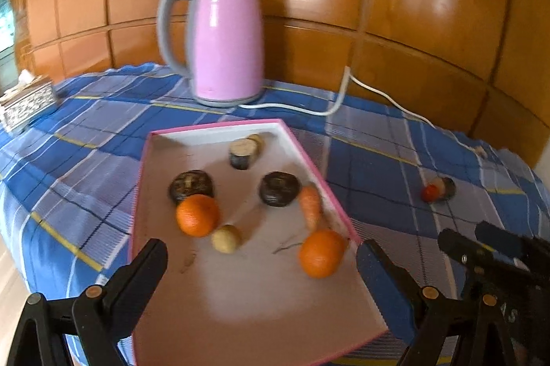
Would choosing the pink kettle be an error if the request was for whichever of the pink kettle and the carrot is further right in the image?
Yes
If a label said the pink kettle is shorter than the small yellow-green fruit near (x=227, y=238), would the label be inaccurate?
Yes
Placing cropped thumbnails of the small yellow-green fruit near (x=227, y=238) and the carrot side by side in their original left-to-right order, which would be at the right end, the small yellow-green fruit near (x=227, y=238) or the carrot?
The carrot
If the camera's view of one object were obstructed by the other after lining them up, which would be doing the obstructing, the carrot or the pink kettle?
The carrot
With two side-by-side cameras at this spot, which would have the bigger pixel offset between views: the carrot or the pink kettle?
The carrot
